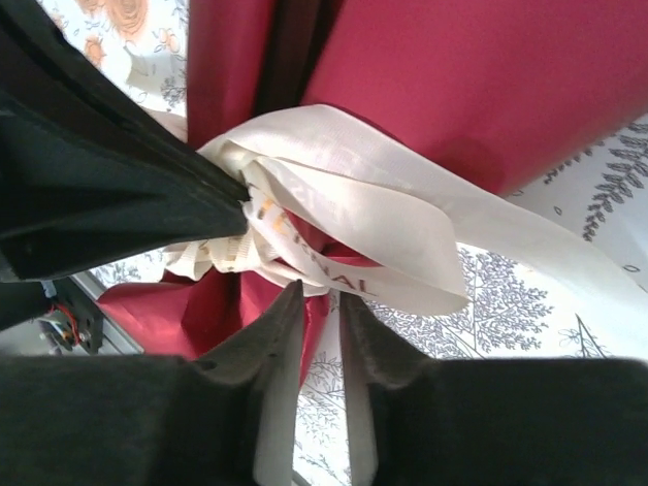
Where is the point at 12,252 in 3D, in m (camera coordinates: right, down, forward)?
(-0.098, 0.003, 0.126)

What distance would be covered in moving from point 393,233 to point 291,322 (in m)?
0.037

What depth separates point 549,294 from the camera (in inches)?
6.28

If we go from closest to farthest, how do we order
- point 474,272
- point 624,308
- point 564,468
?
point 564,468, point 624,308, point 474,272

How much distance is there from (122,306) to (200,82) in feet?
0.322

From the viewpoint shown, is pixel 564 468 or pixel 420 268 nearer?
pixel 564 468

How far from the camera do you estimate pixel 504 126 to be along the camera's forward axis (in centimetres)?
9.8

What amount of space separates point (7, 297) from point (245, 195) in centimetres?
39.4

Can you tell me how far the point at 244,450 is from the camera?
0.185 feet

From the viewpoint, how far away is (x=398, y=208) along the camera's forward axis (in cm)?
11.2

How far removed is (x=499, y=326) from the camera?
17.5 cm

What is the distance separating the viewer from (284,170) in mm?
125

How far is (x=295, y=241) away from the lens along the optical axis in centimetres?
13.8

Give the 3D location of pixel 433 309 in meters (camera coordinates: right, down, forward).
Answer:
(0.034, 0.020, 0.125)

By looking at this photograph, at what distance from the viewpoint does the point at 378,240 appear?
0.117 metres

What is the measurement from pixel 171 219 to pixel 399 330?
12.3 cm

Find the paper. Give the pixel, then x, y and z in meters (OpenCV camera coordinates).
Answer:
[488,77], at (0.038, -0.038, 0.093)

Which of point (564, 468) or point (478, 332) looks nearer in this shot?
point (564, 468)
